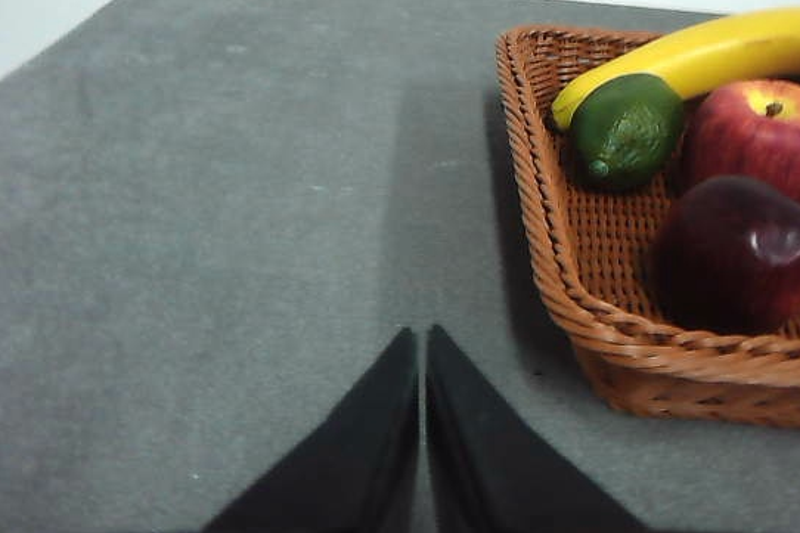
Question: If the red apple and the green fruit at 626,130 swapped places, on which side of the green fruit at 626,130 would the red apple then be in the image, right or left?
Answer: left

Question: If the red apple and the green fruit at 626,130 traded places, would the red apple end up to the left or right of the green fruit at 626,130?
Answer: left

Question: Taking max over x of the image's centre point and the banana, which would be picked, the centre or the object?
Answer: the object

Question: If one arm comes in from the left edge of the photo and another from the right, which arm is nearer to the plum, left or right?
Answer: right

